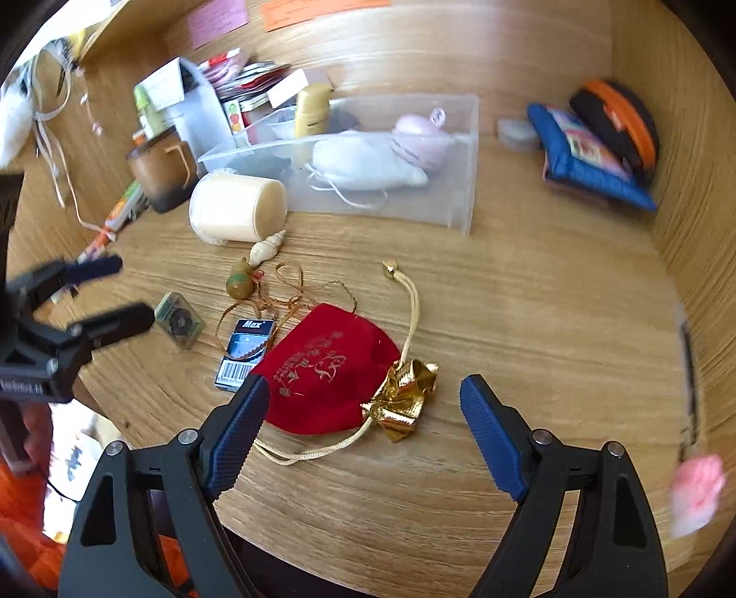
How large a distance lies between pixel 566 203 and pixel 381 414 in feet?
0.855

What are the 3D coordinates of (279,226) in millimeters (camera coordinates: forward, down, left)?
(224, -67, 70)

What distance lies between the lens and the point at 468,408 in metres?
0.096

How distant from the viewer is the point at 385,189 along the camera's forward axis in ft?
0.649

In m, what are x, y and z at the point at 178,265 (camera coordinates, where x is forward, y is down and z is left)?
(0.235, -0.040, 0.183)

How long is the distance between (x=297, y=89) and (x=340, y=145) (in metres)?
0.241

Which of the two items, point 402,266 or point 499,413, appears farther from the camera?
point 402,266

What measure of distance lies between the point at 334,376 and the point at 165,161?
0.375 metres

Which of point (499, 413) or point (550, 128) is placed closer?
point (499, 413)

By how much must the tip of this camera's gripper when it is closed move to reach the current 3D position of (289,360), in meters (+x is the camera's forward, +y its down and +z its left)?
(0.003, -0.010, 0.037)

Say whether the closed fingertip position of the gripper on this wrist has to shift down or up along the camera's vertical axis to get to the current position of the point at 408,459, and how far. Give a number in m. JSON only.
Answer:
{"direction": "down", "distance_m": 0.032}

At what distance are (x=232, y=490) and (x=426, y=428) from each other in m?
0.101

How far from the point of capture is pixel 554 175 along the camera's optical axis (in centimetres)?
19.4

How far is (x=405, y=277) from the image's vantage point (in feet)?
0.575

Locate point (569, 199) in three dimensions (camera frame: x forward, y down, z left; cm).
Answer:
(21.7, -10.8, -20.7)

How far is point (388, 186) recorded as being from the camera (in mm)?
193

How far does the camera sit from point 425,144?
6.07 inches

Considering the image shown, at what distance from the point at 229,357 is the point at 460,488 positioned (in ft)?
0.458

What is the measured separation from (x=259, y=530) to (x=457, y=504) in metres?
0.091

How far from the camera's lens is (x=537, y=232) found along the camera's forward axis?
7.52 inches

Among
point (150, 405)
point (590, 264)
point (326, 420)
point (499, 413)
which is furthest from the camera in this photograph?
point (590, 264)

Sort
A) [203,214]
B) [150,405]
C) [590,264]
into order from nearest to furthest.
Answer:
[150,405]
[590,264]
[203,214]

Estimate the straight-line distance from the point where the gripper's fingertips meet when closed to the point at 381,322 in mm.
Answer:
42

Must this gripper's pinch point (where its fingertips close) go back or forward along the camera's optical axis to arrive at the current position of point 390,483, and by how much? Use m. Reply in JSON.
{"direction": "back", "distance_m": 0.023}

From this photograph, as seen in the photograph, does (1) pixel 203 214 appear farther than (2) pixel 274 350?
Yes

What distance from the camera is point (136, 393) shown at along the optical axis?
0.149 metres

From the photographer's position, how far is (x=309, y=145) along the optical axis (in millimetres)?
181
